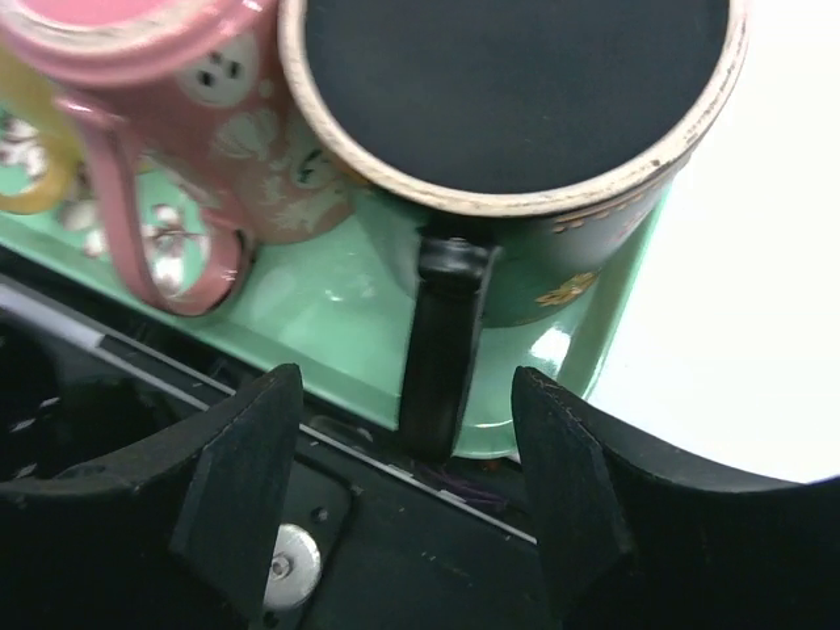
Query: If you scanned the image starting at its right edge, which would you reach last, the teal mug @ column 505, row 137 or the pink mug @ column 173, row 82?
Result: the pink mug
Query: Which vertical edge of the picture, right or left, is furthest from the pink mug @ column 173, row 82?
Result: right
